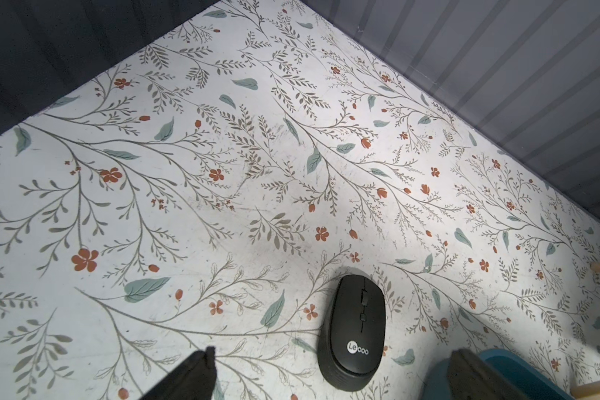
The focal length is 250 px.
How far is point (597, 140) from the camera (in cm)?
41.8
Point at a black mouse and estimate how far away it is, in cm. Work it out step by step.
Position in the image: (352, 340)
Edge pixels: (322, 326), (384, 340)
Apparent size = sqrt((384 - 322)^2 + (340 - 326)^2) = 64 px
True size: about 5.9 cm
Distance from the camera = focal length * true size / apparent size = 250 * 5.9 / 64 = 23.0 cm
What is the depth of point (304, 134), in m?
0.325
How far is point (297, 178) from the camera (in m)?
0.298
